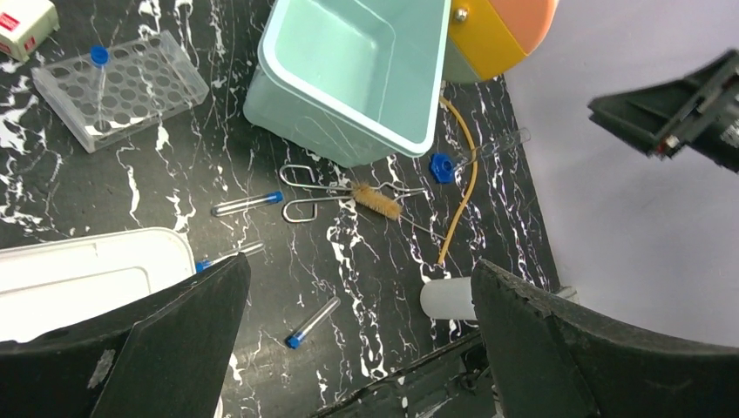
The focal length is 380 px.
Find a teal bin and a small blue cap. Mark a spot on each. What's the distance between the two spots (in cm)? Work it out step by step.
Teal bin: at (322, 76), depth ≈ 54.6 cm
Small blue cap: at (442, 165), depth ≈ 64.1 cm
Difference across the image ≈ 22.8 cm
Depth difference = 64.1 − 54.6 = 9.5 cm
Total distance = √(difference across the image² + depth difference²) = √(22.8² + 9.5²) = 24.7 cm
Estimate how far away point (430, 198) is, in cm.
63.0
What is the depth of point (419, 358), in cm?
55.1
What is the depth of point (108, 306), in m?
0.348
